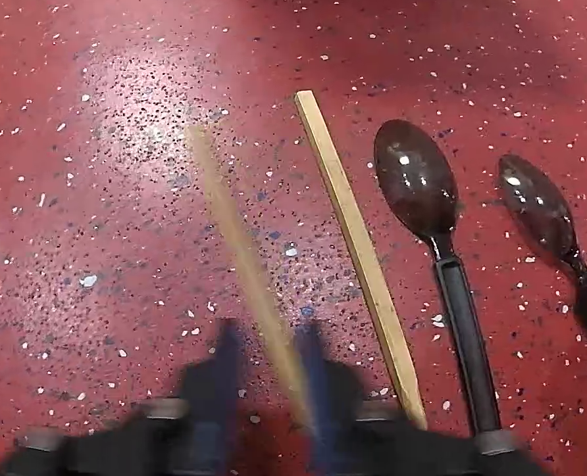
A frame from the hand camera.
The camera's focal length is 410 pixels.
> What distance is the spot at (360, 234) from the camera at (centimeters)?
15.8 centimetres
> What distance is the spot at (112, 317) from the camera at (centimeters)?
13.8 centimetres
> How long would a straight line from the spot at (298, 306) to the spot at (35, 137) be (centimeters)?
14.7 centimetres
